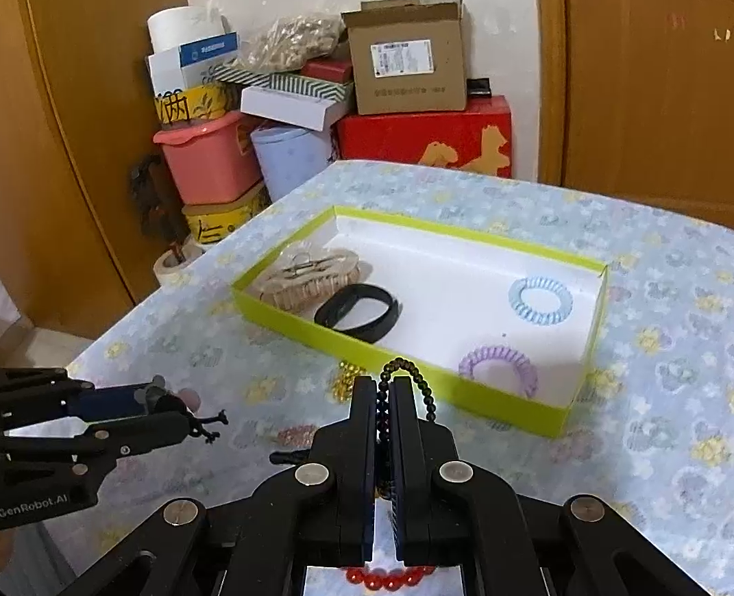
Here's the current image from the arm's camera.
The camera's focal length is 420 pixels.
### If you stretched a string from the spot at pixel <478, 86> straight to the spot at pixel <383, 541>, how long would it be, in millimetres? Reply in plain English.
Roughly 999 millimeters in a straight line.

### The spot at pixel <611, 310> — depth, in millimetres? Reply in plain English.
301 millimeters from the camera.

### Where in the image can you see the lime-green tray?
<310, 330>

